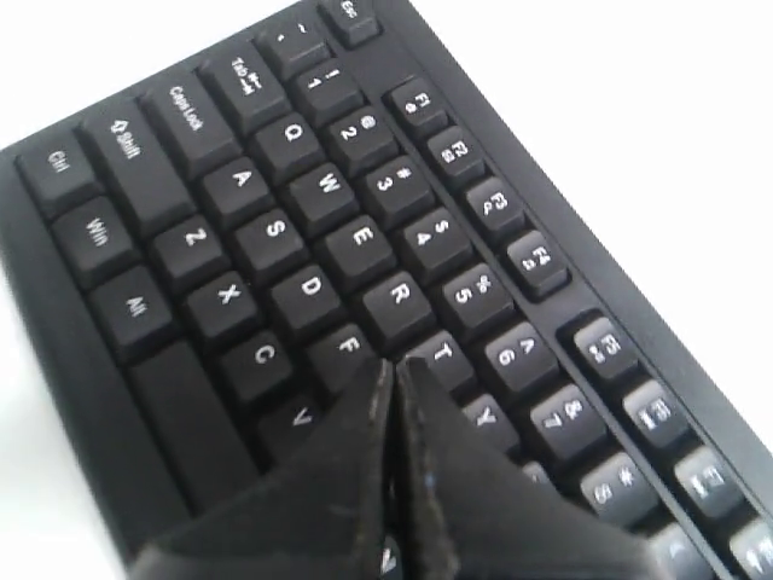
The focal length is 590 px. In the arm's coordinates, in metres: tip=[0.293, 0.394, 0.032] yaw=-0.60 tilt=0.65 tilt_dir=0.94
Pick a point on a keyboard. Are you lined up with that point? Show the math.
Keyboard: pixel (285, 208)
Where the gripper would land if it went straight down: (387, 436)
Error right in the image ~ -0.028 m
Error up in the image ~ 0.059 m
Image right, in the arm's axes = (cos(yaw), sin(yaw)) = (cos(-0.60), sin(-0.60)) = (0.825, -0.565)
Image up, in the arm's axes = (-sin(yaw), cos(yaw)) = (0.565, 0.825)
Move = error right * image right + error up * image up = -0.028 * (0.825, -0.565) + 0.059 * (0.565, 0.825) = (0.010, 0.064) m
Target = tip + move = (0.293, 0.394) + (0.010, 0.064) = (0.303, 0.458) m
Length of the move = sqrt(0.010**2 + 0.064**2) = 0.065 m
Lined up (within 0.02 m)? 0.065 >= 0.02, so no
